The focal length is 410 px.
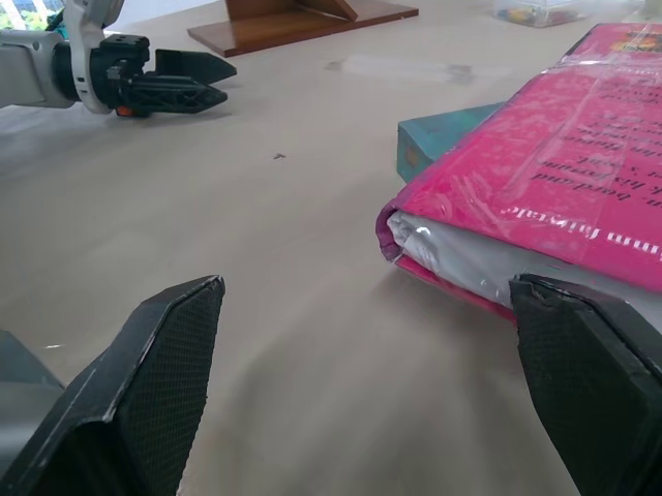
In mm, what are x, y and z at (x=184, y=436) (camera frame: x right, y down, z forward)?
(-26, 35, 74)

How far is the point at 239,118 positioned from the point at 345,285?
222 mm

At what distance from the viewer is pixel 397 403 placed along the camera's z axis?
0.420 ft

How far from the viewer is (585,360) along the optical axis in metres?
0.069

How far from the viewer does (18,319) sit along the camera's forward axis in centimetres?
17.9

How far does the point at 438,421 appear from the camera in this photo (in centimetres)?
12.2

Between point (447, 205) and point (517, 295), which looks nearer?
point (517, 295)

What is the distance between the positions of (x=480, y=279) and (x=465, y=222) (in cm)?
1.8

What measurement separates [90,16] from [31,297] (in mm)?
258

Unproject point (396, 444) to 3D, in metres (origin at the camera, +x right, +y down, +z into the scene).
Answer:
(0.021, 0.058, 0.118)

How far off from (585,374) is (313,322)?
0.100 metres

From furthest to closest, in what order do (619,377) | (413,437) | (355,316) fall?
(355,316)
(413,437)
(619,377)

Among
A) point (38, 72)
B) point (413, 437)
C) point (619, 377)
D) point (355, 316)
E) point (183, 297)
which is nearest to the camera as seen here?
point (619, 377)

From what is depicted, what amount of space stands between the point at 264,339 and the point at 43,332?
0.099 m

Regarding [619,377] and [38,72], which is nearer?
[619,377]

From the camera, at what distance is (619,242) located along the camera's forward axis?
105mm

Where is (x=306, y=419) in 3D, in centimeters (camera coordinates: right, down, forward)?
(-0.6, 5.4, 12.7)

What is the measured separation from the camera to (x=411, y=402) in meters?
0.128

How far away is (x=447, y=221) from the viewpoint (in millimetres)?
123

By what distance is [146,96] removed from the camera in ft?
1.113

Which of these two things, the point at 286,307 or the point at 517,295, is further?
the point at 286,307

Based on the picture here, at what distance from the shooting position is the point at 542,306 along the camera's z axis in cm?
8.4

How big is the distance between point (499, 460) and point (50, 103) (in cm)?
42.0
